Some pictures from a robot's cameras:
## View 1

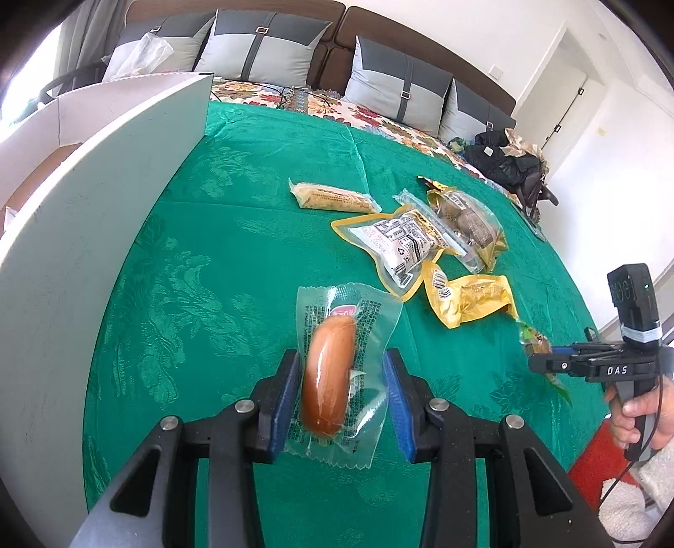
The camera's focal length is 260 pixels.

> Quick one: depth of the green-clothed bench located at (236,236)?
Approx. 20.8 cm
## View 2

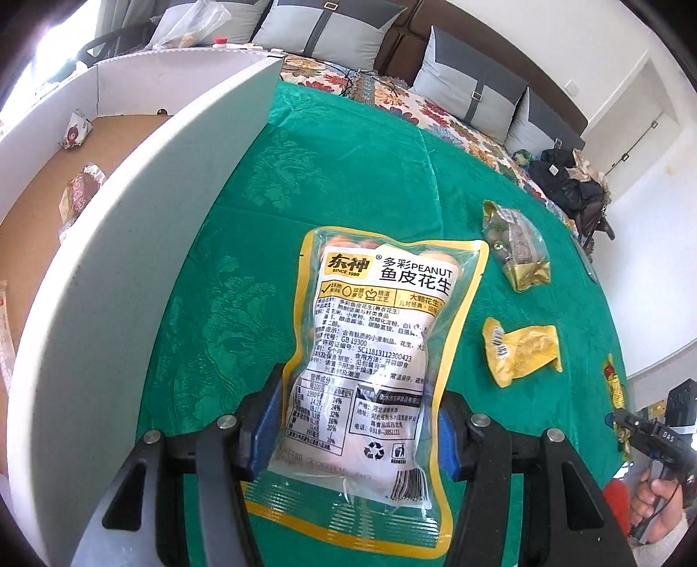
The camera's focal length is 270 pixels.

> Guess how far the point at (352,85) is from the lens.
Approx. 68.4 cm
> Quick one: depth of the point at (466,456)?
Approx. 6.1 cm
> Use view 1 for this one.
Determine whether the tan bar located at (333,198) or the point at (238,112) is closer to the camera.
The tan bar located at (333,198)
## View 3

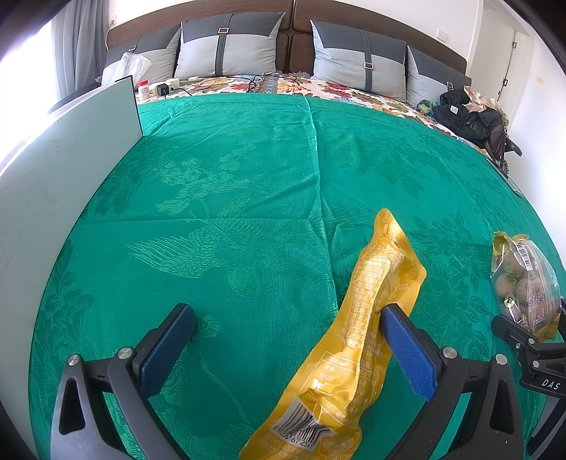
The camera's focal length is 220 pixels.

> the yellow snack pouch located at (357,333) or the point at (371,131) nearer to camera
The yellow snack pouch located at (357,333)
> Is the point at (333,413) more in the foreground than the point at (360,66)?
Yes
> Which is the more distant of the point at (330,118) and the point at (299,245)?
The point at (330,118)
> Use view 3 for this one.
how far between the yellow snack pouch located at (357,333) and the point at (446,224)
Approx. 17.5 cm
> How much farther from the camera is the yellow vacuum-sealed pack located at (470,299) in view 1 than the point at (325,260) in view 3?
9.5 cm
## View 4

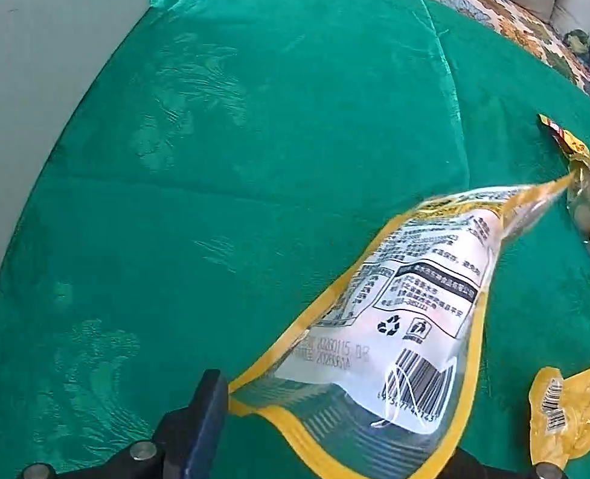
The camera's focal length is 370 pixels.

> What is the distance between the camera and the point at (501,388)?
Approx. 16.4 cm
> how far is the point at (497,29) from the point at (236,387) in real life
Approx. 85.9 cm
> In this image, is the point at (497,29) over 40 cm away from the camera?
Yes
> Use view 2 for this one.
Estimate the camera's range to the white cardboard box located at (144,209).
Approx. 9.5 cm
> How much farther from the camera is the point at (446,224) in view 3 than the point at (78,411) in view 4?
6.6 cm
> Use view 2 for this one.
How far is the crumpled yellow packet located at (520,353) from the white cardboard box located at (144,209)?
Approx. 32.1 cm
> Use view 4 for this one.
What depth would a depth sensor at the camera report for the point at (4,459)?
Approx. 9.6 cm
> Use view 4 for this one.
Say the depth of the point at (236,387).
Approx. 13.0 cm
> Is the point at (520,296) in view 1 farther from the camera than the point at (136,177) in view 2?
Yes
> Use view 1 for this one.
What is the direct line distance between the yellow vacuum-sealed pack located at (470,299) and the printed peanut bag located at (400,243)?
Approx. 9.1 cm
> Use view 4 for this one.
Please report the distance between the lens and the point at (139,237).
Approx. 15.6 cm
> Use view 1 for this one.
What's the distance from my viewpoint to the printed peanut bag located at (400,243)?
Approx. 24.7 cm
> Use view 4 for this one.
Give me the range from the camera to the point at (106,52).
Approx. 19.7 cm
